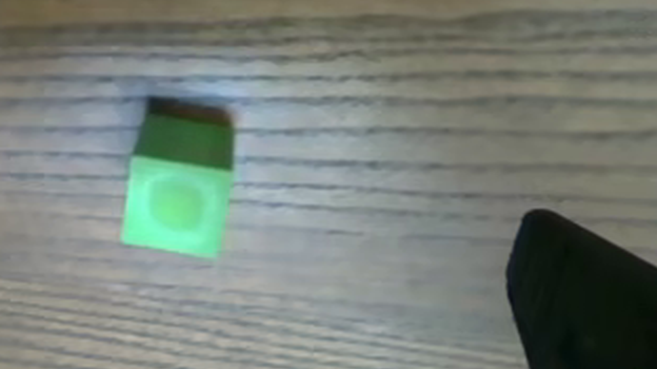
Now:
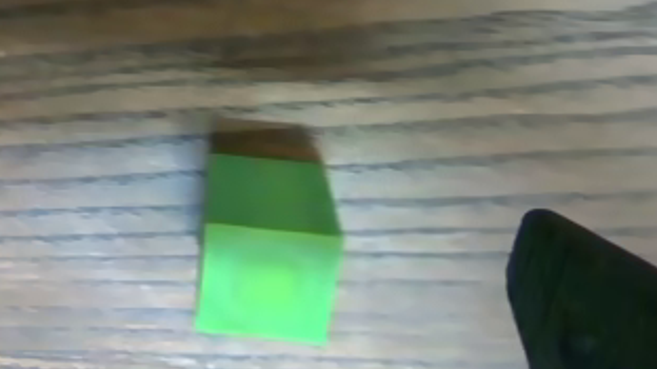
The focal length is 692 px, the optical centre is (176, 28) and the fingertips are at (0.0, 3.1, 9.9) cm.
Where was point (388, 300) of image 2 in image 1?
[283, 244]
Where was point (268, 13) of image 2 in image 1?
[194, 5]
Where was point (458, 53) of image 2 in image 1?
[337, 45]
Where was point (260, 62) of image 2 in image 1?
[186, 42]
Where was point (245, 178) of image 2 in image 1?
[170, 132]
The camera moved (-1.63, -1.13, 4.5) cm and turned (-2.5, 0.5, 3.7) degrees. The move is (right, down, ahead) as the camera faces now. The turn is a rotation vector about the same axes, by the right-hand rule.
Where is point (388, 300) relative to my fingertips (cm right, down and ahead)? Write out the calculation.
Match in image 1: (283, 244)
Lens distortion: small
With the camera's turn undone = (283, 244) rotated by (2.5, -0.5, -3.7) degrees = (288, 204)
Shift in x = 288 − 388 = -100 px
Pixels from centre = 288 − 176 = 112 px
Depth = (focal length × move right − pixels from centre × move ahead) ÷ shift = (692 × (-1.63) − 112 × 4.5) ÷ (-100) = (-1127.96 − 504) ÷ (-100) = -1631.96 ÷ (-100) = 16.3 cm
Right of the camera = (x − centre x) × depth ÷ focal length = (388 − 176) × 16.3 ÷ 692 = 5.0 cm
Down from the camera = (y − centre y) × depth ÷ focal length = (300 − 28) × 16.3 ÷ 692 = 6.4 cm
Offset = (right, down, depth) − fingertips = (5.0, 6.4, 16.3) − (0.0, 3.1, 9.9) = (5.0, 3.3, 6.4) cm
Between the fingers? no
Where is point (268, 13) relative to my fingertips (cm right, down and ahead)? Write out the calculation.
Match in image 1: (194, 5)
Lens distortion: small
With the camera's turn undone = (194, 5) rotated by (2.5, -0.5, -3.7) degrees = (185, -26)
Shift in x = 185 − 268 = -83 px
Pixels from centre = 185 − 176 = 9 px
Depth = (focal length × move right − pixels from centre × move ahead) ÷ shift = (692 × (-1.63) − 9 × 4.5) ÷ (-83) = (-1127.96 − 40.5) ÷ (-83) = -1168.46 ÷ (-83) = 14.1 cm
Right of the camera = (x − centre x) × depth ÷ focal length = (268 − 176) × 14.1 ÷ 692 = 1.9 cm
Down from the camera = (y − centre y) × depth ÷ focal length = (13 − 28) × 14.1 ÷ 692 = -0.3 cm
Offset = (right, down, depth) − fingertips = (1.9, -0.3, 14.1) − (0.0, 3.1, 9.9) = (1.9, -3.4, 4.2) cm
Between the fingers? no
